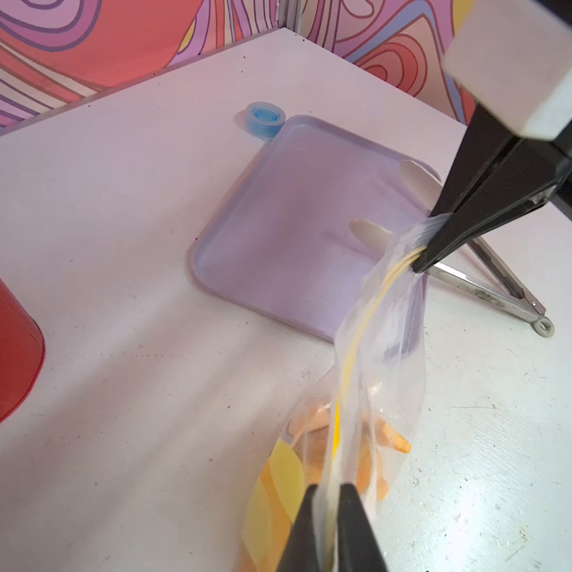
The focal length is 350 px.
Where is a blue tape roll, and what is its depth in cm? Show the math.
Location: (263, 116)
Edges: (245, 114), (282, 126)
Size in pixels = √((282 − 245)² + (126 − 114)²) = 39 px
True size ≈ 5.0 cm
Depth = focal length × true size ÷ size in pixels = 350 × 5.0 ÷ 39 = 44.9 cm
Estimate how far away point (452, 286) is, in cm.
39.1
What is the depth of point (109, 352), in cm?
26.5
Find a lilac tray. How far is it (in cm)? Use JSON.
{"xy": [281, 257], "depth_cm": 35.5}
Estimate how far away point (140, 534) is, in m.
0.211
